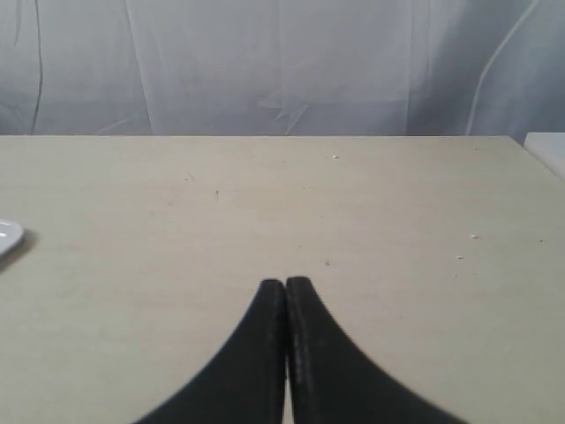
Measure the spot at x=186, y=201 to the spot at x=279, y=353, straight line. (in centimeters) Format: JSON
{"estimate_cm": 43.9}
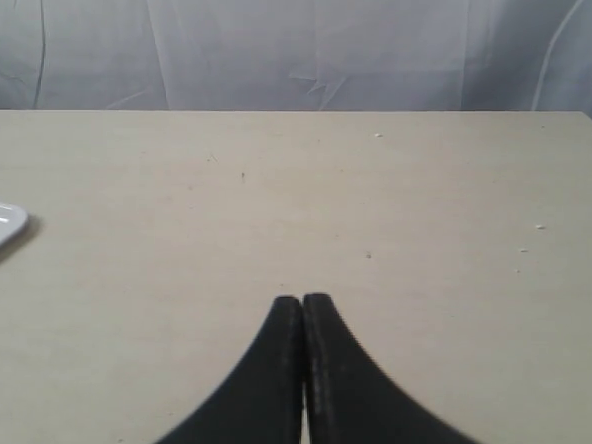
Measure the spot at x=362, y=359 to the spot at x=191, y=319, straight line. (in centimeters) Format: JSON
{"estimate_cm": 28.7}
